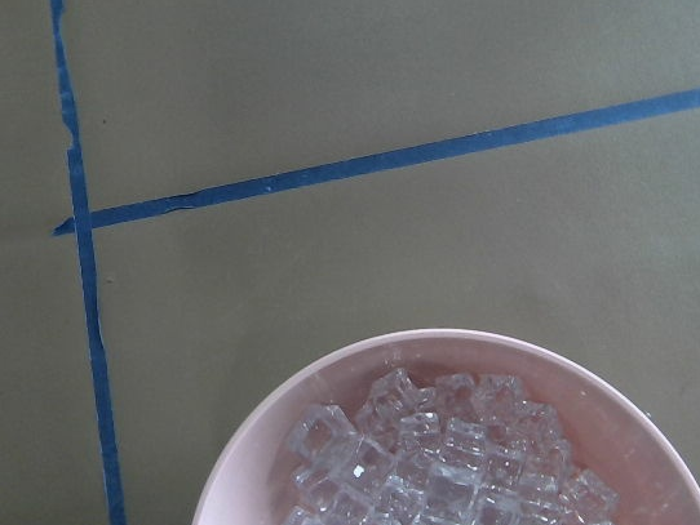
Of the ice at x=442, y=488 and the spot at pixel x=602, y=262, the one farther from the camera is the spot at pixel x=602, y=262.
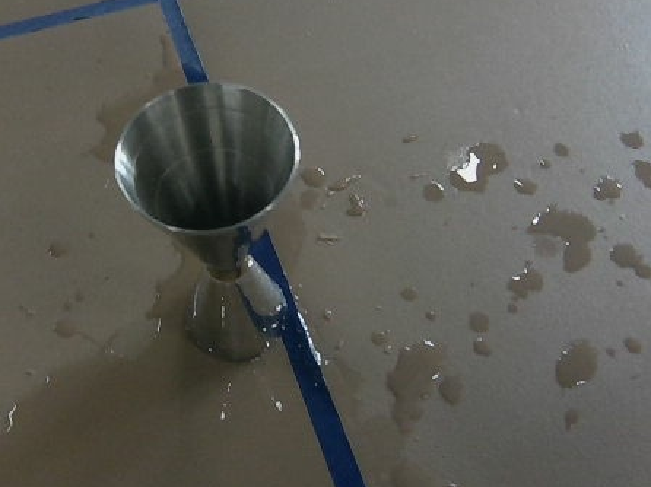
Of the puddle at x=133, y=446 and the steel jigger at x=207, y=201, the one farther from the camera is the puddle.
